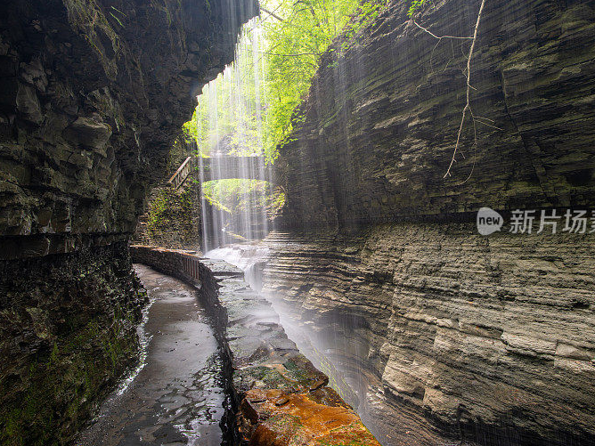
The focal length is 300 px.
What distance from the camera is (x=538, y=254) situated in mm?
5265

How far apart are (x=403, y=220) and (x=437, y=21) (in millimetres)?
4922

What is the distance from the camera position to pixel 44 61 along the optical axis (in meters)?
2.98

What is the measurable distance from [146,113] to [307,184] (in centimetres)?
763

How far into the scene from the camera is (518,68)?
5443 mm

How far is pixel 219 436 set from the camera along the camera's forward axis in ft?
10.6

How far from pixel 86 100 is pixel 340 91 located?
27.2ft

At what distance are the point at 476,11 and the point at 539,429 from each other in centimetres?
782

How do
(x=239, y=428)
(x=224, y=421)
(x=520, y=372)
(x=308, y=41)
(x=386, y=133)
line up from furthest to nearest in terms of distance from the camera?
(x=308, y=41), (x=386, y=133), (x=520, y=372), (x=224, y=421), (x=239, y=428)

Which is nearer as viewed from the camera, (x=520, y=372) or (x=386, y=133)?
(x=520, y=372)

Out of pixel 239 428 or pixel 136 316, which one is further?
pixel 136 316

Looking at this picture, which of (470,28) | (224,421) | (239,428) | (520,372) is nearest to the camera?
(239,428)

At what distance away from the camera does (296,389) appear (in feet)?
8.25

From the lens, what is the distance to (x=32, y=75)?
2790mm

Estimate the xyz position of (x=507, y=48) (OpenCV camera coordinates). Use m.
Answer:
(4.17, -3.46, 5.65)

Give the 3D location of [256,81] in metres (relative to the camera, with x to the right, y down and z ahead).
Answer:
(-2.74, -9.88, 21.13)

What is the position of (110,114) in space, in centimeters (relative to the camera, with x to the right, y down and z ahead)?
(-260, -152, 438)

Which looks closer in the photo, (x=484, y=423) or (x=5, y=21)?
(x=5, y=21)

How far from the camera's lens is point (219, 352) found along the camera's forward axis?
17.2 ft

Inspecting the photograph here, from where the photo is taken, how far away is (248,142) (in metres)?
27.7

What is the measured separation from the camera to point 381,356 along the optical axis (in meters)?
7.31

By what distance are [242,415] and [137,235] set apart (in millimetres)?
17493

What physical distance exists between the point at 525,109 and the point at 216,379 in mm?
7161
